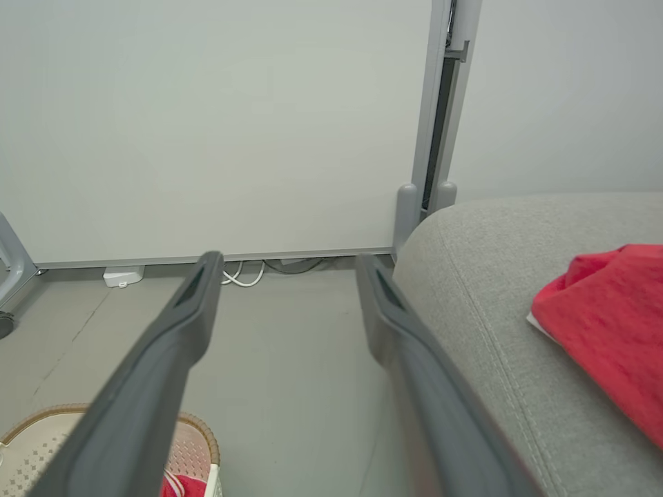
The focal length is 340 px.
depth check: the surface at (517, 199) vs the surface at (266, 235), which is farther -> I think the surface at (266, 235).
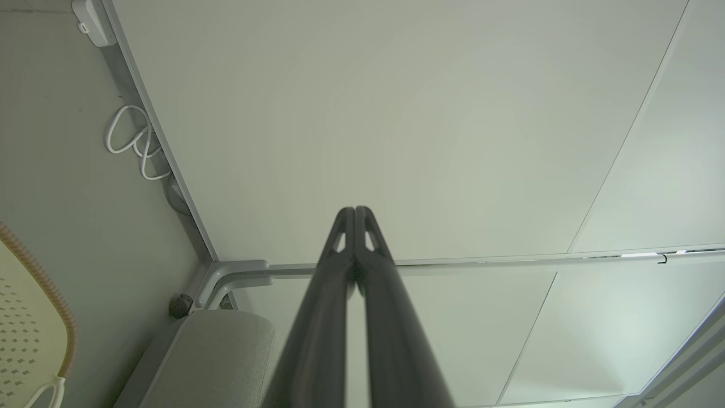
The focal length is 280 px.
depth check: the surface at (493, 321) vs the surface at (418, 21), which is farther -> I think the surface at (493, 321).
